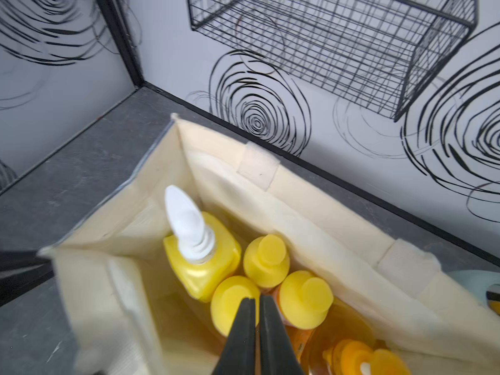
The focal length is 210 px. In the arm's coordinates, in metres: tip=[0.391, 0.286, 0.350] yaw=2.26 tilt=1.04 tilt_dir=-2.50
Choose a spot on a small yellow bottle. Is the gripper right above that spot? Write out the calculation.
Small yellow bottle: pixel (266, 254)
Going straight down, the gripper lands at: (257, 306)
Offset right in the image ≈ 0.016 m
Offset up in the image ≈ 0.051 m
Image right, in the arm's axes = (cos(yaw), sin(yaw)) = (cos(2.26), sin(2.26)) = (-0.636, 0.772)
Image up, in the arm's axes = (-sin(yaw), cos(yaw)) = (-0.772, -0.636)
Move = offset right × image right + offset up × image up = 0.016 × (-0.636, 0.772) + 0.051 × (-0.772, -0.636) = (-0.050, -0.020) m
Target = tip + move = (0.391, 0.286) + (-0.050, -0.020) = (0.341, 0.266) m
Length of the move = √((-0.050)² + (-0.020)²) = 0.054 m
Lined up (within 0.02 m)? 0.054 ≥ 0.02, so no
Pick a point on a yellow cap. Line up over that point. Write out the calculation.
Yellow cap: pixel (305, 292)
Going straight down, the gripper lands at: (257, 306)
Offset right in the image ≈ 0.052 m
Offset up in the image ≈ 0.021 m
Image right, in the arm's axes = (cos(yaw), sin(yaw)) = (cos(2.26), sin(2.26)) = (-0.636, 0.772)
Image up, in the arm's axes = (-sin(yaw), cos(yaw)) = (-0.772, -0.636)
Move = offset right × image right + offset up × image up = 0.052 × (-0.636, 0.772) + 0.021 × (-0.772, -0.636) = (-0.049, 0.027) m
Target = tip + move = (0.391, 0.286) + (-0.049, 0.027) = (0.342, 0.313) m
Length of the move = √((-0.049)² + 0.027²) = 0.056 m
Lined up before the move (within 0.02 m)? 0.056 ≥ 0.02, so no
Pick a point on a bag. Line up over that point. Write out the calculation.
Bag: pixel (142, 328)
Going straight down, the gripper lands at: (257, 306)
Offset right in the image ≈ -0.087 m
Offset up in the image ≈ -0.008 m
Image right, in the arm's axes = (cos(yaw), sin(yaw)) = (cos(2.26), sin(2.26)) = (-0.636, 0.772)
Image up, in the arm's axes = (-sin(yaw), cos(yaw)) = (-0.772, -0.636)
Move = offset right × image right + offset up × image up = -0.087 × (-0.636, 0.772) + (-0.008) × (-0.772, -0.636) = (0.062, -0.062) m
Target = tip + move = (0.391, 0.286) + (0.062, -0.062) = (0.453, 0.224) m
Length of the move = √(0.062² + (-0.062)²) = 0.088 m
Lined up before the move (within 0.02 m)? 0.088 ≥ 0.02, so no
